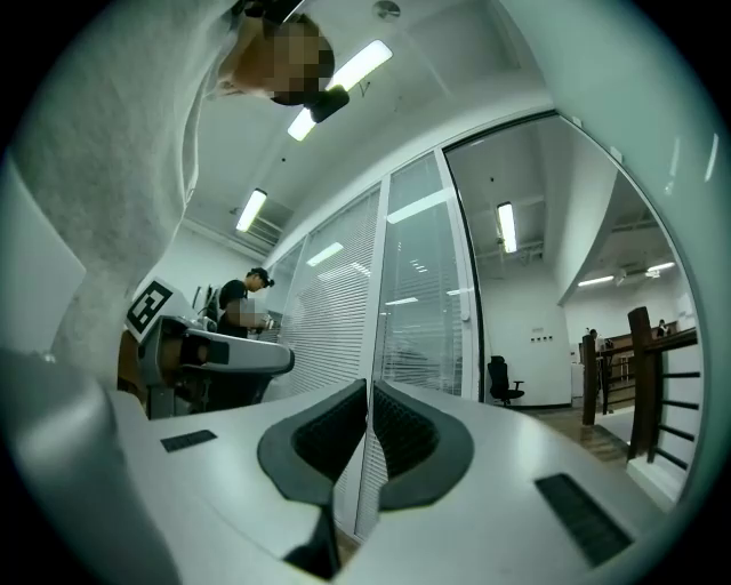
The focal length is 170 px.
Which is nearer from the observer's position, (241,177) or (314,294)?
(314,294)

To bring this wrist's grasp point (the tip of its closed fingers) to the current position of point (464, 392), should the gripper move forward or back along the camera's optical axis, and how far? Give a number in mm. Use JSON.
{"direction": "forward", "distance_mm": 346}

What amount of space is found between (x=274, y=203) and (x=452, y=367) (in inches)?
156.63

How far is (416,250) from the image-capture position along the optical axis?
80.7 cm

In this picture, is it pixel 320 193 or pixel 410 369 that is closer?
pixel 410 369

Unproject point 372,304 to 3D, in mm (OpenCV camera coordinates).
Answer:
(24, 56, 853)

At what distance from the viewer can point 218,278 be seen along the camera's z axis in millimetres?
3195

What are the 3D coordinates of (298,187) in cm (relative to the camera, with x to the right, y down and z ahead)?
(-129.5, -197.1, 280.0)

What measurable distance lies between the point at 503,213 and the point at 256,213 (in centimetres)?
369.5

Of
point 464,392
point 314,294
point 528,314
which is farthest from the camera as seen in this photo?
point 528,314

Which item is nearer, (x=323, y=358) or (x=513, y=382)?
(x=323, y=358)

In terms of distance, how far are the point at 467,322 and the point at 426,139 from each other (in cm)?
146.2

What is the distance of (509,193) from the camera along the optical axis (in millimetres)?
2286

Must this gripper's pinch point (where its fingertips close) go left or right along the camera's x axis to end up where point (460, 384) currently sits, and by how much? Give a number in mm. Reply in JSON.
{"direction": "right", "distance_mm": 303}

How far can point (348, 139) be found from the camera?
205.2cm

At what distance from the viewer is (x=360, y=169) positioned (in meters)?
1.702

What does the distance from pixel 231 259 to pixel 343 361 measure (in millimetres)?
4214

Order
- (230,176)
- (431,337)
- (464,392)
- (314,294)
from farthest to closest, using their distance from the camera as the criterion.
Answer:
(230,176) → (314,294) → (431,337) → (464,392)

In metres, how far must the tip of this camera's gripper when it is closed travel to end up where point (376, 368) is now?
0.676

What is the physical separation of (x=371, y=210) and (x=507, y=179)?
276.2cm

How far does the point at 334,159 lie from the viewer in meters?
2.347

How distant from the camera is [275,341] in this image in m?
1.577

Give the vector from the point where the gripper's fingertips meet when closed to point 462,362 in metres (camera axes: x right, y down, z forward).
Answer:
(0.310, 0.171, 0.388)

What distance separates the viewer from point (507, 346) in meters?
3.230

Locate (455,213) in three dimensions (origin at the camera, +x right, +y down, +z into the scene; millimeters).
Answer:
(401, -370, 702)

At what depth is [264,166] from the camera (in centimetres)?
231.3

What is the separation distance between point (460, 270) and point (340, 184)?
6.415 feet
